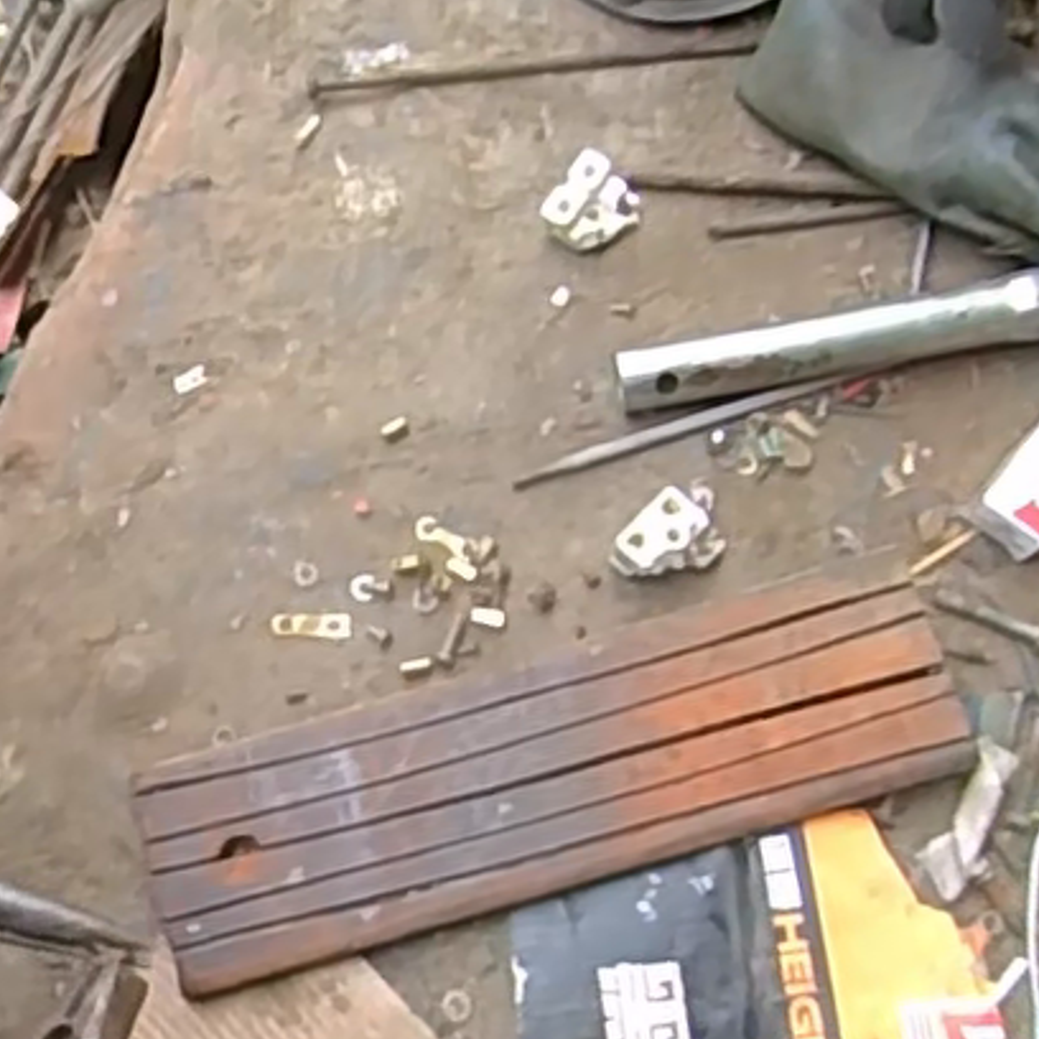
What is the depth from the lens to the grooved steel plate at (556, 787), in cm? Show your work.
Edge pixels: (149, 892), (946, 660)
Physical size across the line of sight ≈ 26.5 cm
Size in the image = sqrt((946 - 149)^2 + (892 - 660)^2) = 830 px
Focal length ≈ 1460 px
Depth = focal length * physical size / size in the image = 1460 * 26.5 / 830 = 46.6 cm
